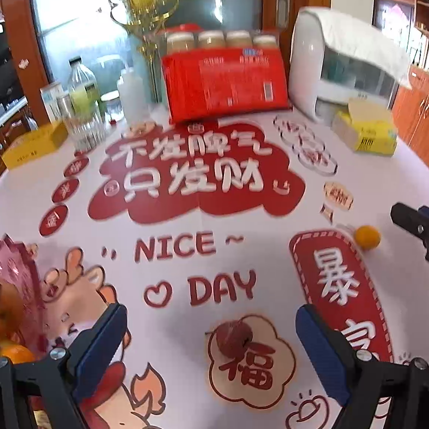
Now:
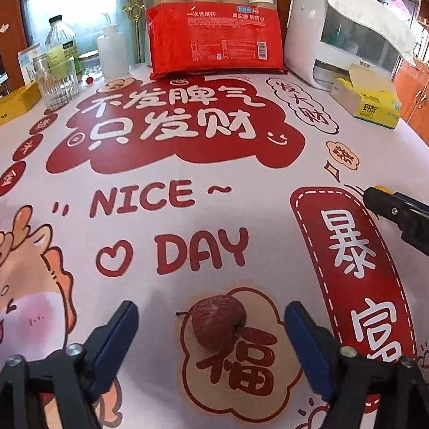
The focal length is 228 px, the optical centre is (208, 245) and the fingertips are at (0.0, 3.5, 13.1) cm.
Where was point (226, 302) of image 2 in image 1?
[239, 325]
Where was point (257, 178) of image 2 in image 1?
[263, 227]
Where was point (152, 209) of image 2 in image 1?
[184, 256]
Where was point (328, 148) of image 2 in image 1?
[325, 190]
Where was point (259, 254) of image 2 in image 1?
[264, 290]
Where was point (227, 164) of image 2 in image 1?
[240, 216]
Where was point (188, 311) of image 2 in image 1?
[213, 331]
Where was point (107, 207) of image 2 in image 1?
[148, 254]
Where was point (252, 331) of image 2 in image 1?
[257, 344]
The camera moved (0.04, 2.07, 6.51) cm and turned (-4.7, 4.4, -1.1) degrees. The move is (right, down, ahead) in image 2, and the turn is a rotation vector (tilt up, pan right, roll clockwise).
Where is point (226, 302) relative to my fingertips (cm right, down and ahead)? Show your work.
Match in image 1: (239, 325)
Lens distortion: small
With the camera's turn undone = (239, 325) rotated by (4.7, -4.4, 1.1) degrees = (219, 304)
Shift in x = 219 - 226 = -7 px, too small to triangulate
Estimated depth: about 12.0 cm
Right of the camera = (x - centre x) * depth / focal length = (226 - 208) * 12.0 / 228 = 0.9 cm
Down from the camera = (y - centre y) * depth / focal length = (302 - 245) * 12.0 / 228 = 3.0 cm
Offset = (right, down, depth) - fingertips = (0.9, 3.0, 12.0) - (0.0, 3.5, 13.1) = (0.9, -0.5, -1.1) cm
Between the fingers? yes
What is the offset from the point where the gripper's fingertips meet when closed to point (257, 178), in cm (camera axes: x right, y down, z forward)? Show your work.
Match in image 1: (263, 227)
Lens distortion: too large to triangulate
Estimated depth: about 20.6 cm
Right of the camera: about 4.6 cm
Down from the camera: about -6.3 cm
Offset = (right, down, depth) - fingertips = (4.6, -6.3, 20.6) - (0.0, 3.5, 13.1) = (4.6, -9.8, 7.5) cm
Between the fingers? no
